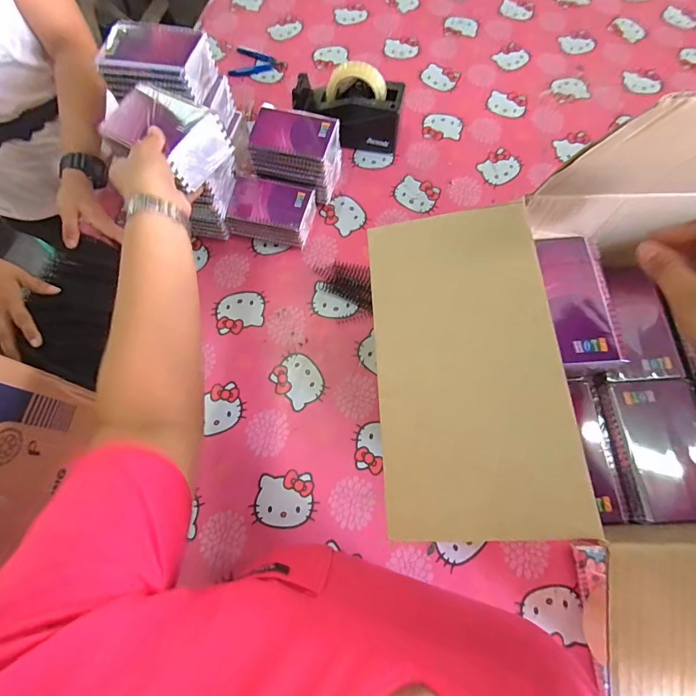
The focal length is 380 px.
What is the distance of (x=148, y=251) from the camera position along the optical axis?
35.9 centimetres

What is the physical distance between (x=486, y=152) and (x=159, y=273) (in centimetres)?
65.8

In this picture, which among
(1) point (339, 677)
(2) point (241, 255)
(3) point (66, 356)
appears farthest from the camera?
(2) point (241, 255)

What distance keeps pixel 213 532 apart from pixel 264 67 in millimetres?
921

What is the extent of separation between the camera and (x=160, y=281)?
360 mm

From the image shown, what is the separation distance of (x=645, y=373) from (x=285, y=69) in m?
0.888

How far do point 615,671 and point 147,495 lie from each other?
32.8 cm

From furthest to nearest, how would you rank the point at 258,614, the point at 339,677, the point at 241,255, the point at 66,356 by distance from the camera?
1. the point at 241,255
2. the point at 66,356
3. the point at 258,614
4. the point at 339,677

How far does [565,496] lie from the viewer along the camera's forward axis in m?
0.260

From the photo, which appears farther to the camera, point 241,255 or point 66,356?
point 241,255

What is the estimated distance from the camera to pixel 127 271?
362 mm

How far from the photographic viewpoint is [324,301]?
2.089ft

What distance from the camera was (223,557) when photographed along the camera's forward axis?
0.508 m

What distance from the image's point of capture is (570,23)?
2.809 feet

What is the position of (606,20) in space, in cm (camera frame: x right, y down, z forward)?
(57.9, -73.3, 85.6)

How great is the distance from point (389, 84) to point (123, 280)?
58.0 centimetres

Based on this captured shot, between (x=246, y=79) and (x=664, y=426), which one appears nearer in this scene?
(x=664, y=426)

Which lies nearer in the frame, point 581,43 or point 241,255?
point 241,255

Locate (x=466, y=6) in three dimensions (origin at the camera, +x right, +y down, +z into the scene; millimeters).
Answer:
(275, -797, 892)

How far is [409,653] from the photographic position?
239 mm

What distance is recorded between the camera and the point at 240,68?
0.843m

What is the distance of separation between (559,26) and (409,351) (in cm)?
100.1

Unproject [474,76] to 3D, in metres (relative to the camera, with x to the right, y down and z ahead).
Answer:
(0.265, -0.570, 0.805)
